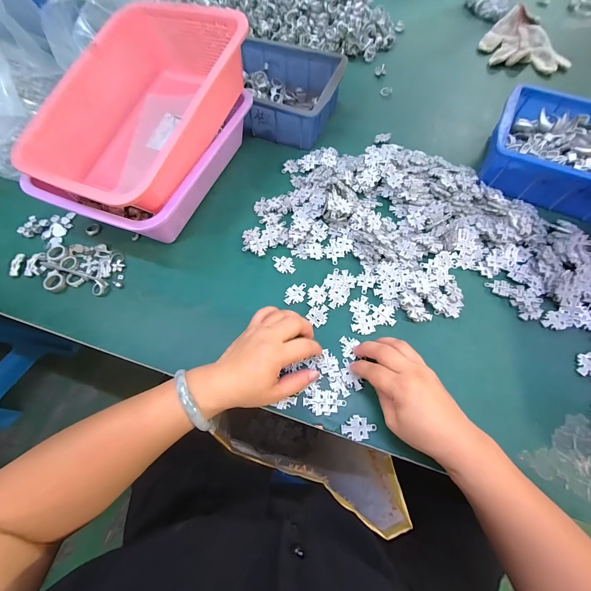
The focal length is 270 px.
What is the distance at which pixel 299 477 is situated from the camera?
1.282 feet

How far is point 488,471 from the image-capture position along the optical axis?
228mm

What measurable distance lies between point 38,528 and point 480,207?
60.0 centimetres

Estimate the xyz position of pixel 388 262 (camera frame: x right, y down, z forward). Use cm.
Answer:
(12.9, -4.6, 37.8)

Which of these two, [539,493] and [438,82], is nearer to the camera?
[539,493]

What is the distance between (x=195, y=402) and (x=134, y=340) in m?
0.144

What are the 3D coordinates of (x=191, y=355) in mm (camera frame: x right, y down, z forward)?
(-131, 75, 343)

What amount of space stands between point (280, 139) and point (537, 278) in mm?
454

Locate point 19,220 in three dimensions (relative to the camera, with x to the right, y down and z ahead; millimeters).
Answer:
(-434, -117, 429)

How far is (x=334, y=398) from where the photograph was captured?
314mm

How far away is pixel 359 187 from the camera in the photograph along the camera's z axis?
43.2cm

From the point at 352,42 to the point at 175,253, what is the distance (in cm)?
59.1

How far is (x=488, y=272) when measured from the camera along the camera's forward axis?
1.235 feet

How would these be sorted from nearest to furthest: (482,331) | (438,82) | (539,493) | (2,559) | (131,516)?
(2,559)
(539,493)
(482,331)
(131,516)
(438,82)

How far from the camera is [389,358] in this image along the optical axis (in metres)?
0.286

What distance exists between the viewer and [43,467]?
0.225 meters

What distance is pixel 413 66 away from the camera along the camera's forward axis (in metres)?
0.594

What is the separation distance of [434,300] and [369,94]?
18.02 inches

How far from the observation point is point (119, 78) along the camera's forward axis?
1.310 feet

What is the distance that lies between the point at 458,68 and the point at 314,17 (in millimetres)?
327

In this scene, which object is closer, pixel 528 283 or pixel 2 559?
pixel 2 559

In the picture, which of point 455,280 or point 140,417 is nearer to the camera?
point 140,417

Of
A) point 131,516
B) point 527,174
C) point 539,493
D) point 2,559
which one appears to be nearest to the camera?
point 2,559
